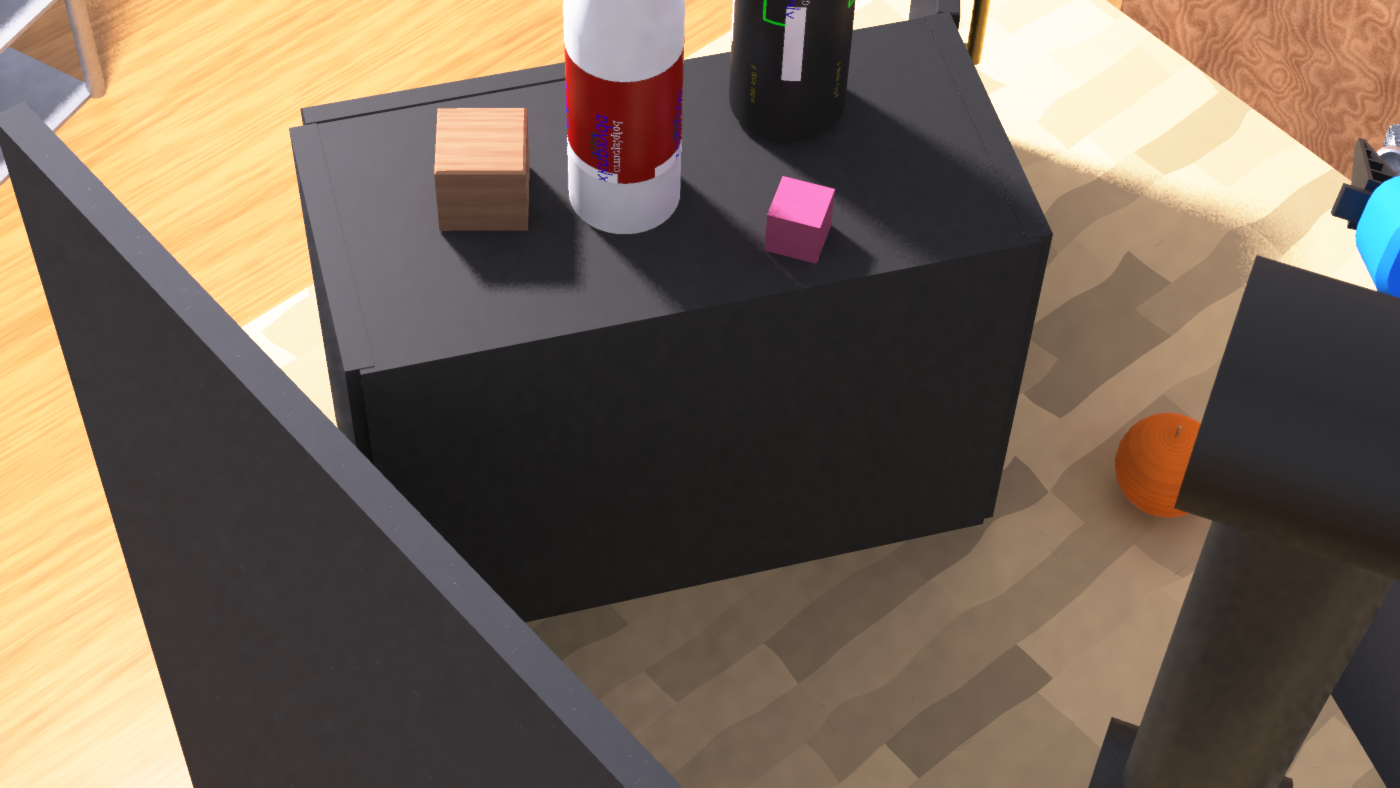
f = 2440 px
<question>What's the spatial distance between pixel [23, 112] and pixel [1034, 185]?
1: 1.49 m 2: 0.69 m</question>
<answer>2</answer>
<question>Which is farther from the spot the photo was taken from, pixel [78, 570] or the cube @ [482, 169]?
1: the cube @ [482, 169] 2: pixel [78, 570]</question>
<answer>2</answer>
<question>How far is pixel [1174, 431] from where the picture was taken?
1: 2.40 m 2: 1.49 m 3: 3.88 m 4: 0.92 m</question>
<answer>2</answer>
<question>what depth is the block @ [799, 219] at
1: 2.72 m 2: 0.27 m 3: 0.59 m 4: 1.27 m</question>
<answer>4</answer>
